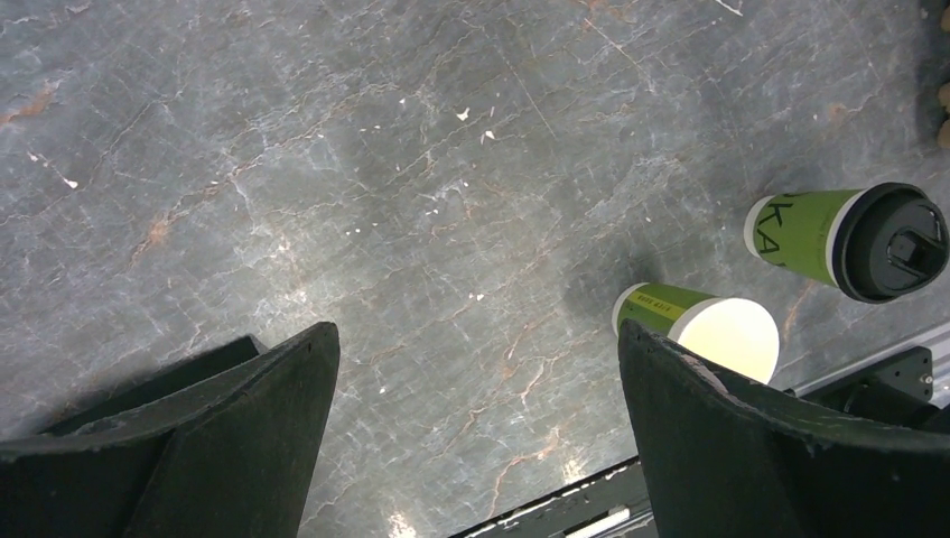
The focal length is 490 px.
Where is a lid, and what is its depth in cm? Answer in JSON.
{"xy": [895, 243], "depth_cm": 33.9}
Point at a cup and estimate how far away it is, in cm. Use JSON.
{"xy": [724, 327], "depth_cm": 33.1}
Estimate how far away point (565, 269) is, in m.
0.415
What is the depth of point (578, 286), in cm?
42.1
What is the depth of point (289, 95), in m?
0.337
